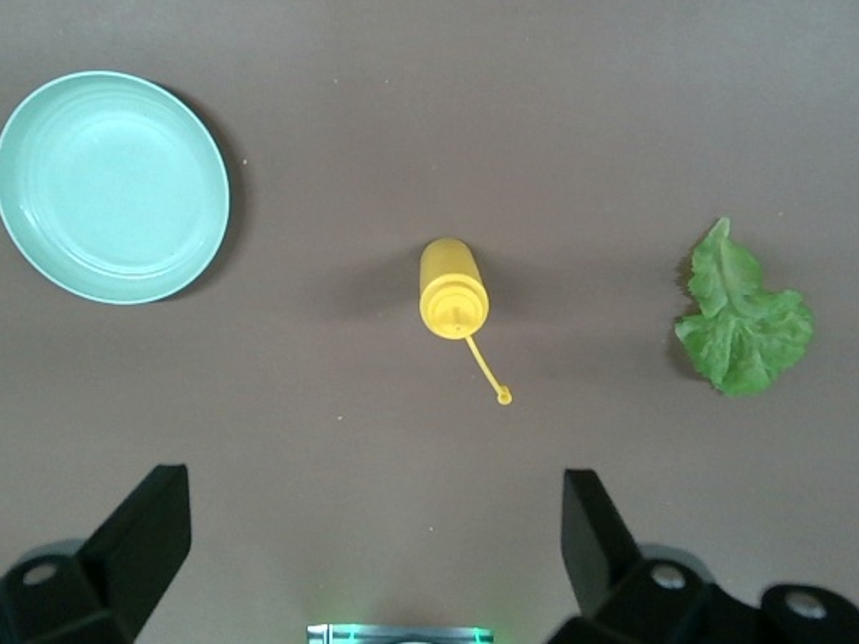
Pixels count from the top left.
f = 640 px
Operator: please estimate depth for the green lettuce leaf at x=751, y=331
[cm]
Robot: 58 cm.
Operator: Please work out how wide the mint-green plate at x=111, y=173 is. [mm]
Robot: 198 mm.
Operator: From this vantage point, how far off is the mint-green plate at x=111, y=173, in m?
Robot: 0.55 m.
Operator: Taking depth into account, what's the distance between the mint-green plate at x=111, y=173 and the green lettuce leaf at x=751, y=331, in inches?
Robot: 23 in.
